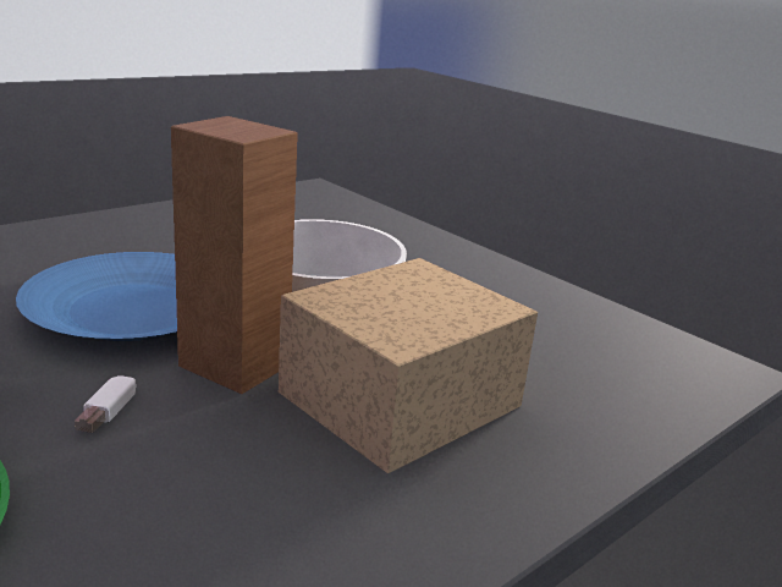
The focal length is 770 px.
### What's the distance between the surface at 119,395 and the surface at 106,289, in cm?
18.2

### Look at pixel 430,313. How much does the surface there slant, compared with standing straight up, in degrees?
90

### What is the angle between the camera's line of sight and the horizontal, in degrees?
24

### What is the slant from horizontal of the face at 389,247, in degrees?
87

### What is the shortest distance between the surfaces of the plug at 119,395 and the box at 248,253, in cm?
4.0

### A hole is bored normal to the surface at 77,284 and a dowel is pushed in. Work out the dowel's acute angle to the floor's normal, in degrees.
25

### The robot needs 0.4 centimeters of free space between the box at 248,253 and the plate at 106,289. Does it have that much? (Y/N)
Y

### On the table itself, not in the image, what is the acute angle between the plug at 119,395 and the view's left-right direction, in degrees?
81

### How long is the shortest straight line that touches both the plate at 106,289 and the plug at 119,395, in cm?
3.6

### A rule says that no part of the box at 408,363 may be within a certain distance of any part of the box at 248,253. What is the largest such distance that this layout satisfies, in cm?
1.7

